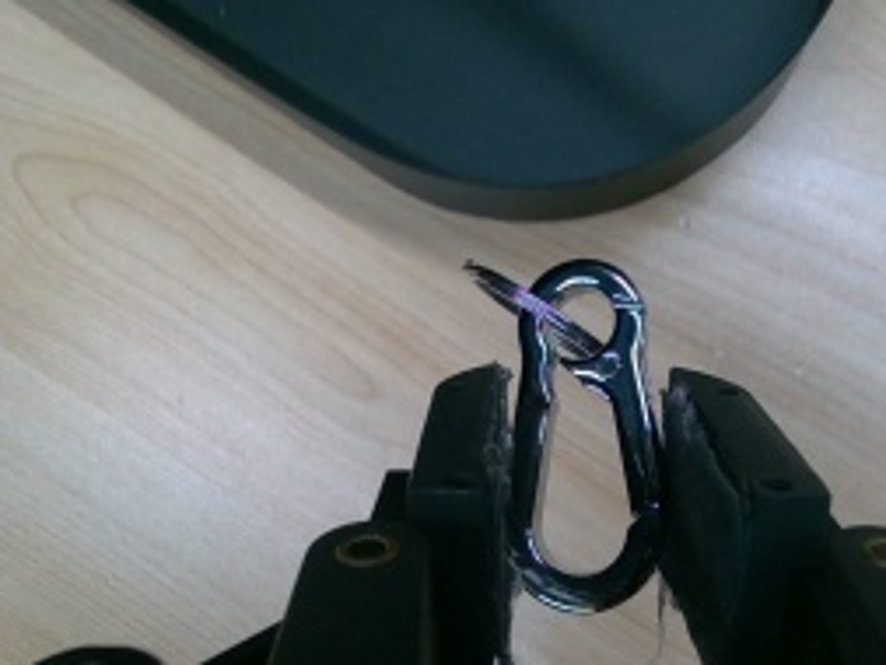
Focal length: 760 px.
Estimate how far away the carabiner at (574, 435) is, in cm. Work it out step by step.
Real span ≈ 1.8 cm
Endpoints: (516, 435), (656, 435)
Span in the image = 656 - 516 = 140 px
Depth = focal length * real span / span in the image = 760 * 1.8 / 140 = 9.8 cm
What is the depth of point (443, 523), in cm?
7.6
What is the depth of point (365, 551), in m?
0.074
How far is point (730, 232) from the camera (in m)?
0.195
